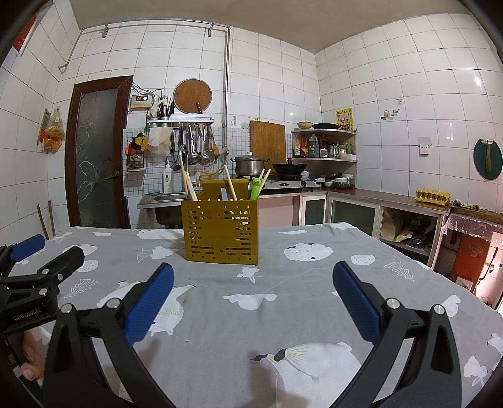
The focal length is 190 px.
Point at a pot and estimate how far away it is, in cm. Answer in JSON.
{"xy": [248, 164], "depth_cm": 149.1}
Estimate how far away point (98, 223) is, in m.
1.354
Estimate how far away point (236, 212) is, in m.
0.361
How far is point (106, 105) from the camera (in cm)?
119.5
